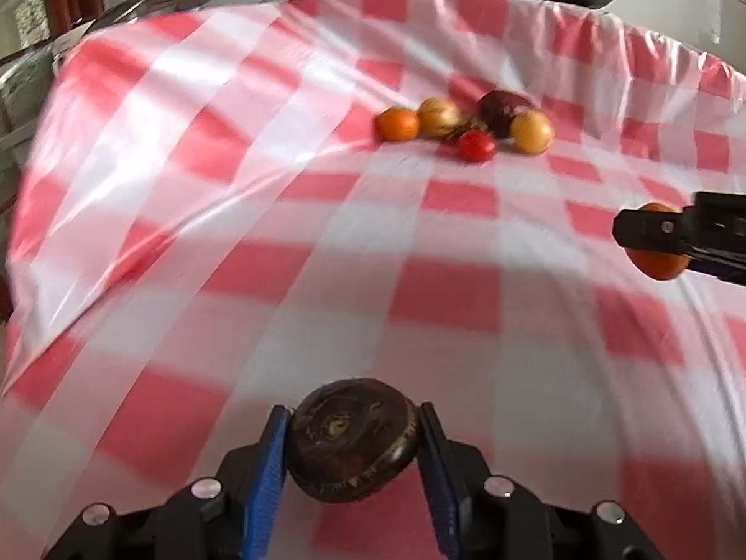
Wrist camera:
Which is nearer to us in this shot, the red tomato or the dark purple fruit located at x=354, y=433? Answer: the dark purple fruit
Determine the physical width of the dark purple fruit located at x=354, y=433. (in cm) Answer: 3.6 centimeters
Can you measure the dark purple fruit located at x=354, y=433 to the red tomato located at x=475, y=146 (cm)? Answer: 29.3 centimeters
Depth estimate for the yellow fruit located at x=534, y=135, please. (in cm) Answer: 30.9 centimeters
